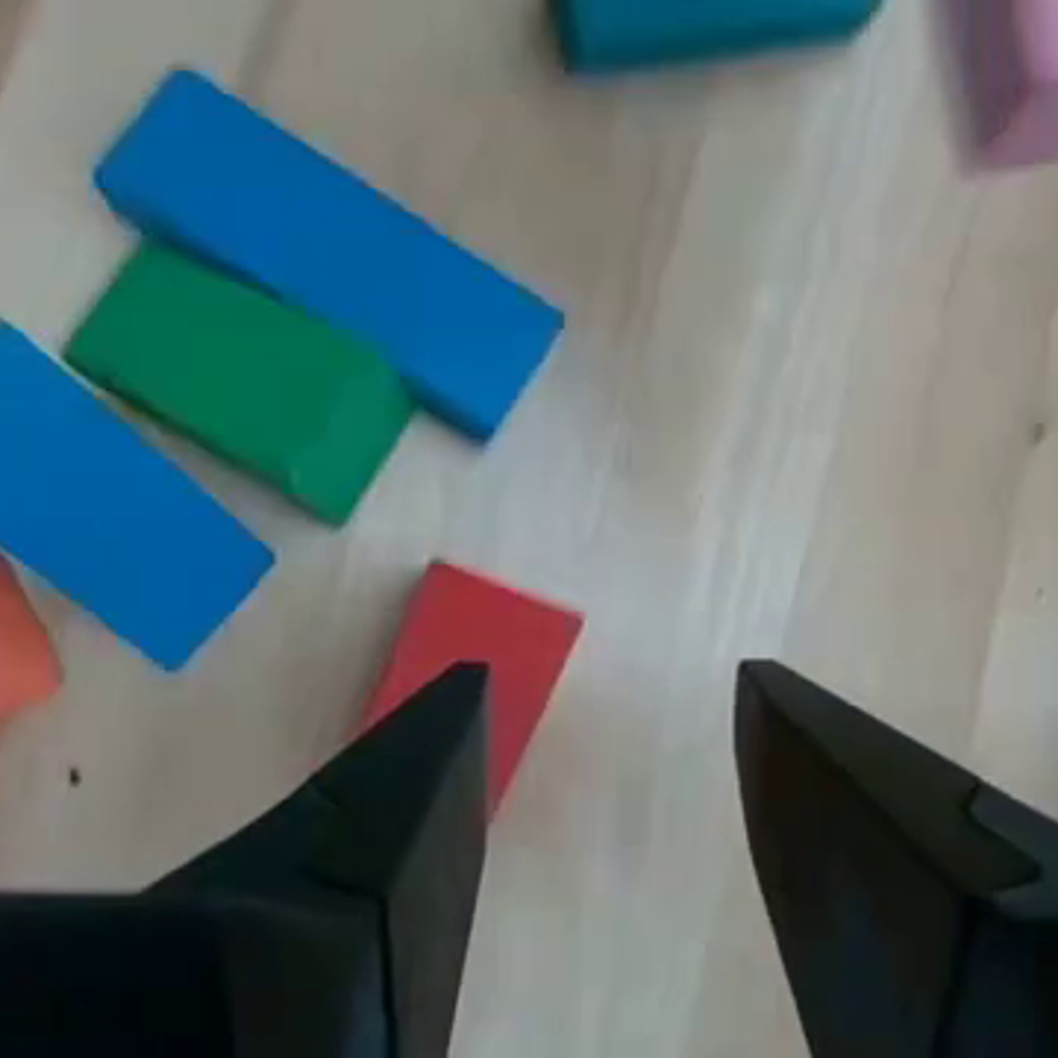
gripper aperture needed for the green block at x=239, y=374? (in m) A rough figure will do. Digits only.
0.03

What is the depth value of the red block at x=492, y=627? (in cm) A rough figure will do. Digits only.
17

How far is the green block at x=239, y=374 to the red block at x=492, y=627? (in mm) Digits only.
66

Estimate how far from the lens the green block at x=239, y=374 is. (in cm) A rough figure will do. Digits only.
18

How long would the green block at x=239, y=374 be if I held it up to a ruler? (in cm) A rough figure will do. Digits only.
6

